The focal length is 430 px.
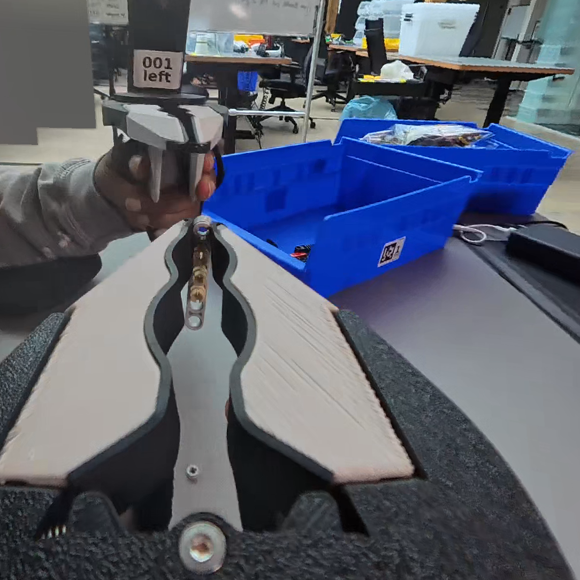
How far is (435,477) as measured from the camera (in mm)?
70

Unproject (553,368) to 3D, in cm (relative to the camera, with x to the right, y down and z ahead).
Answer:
(21.3, 6.5, 42.0)

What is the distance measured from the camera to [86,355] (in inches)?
3.08

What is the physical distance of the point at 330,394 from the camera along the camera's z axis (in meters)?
0.08

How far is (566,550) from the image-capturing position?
277 mm

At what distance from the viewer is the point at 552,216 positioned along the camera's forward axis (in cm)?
295.6

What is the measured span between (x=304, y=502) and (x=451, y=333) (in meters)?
0.41

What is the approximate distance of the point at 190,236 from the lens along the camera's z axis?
12.4 centimetres

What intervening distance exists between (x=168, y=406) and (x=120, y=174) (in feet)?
1.00

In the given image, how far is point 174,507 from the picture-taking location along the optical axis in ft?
0.81

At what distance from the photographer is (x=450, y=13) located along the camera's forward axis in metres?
4.10

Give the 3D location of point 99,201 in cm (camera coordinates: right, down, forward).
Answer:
(-17.5, -8.0, 36.0)

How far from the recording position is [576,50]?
524.9 centimetres

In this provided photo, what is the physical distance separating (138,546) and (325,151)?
2.131ft

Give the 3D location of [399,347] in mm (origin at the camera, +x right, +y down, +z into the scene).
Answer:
(90, 49, 413)
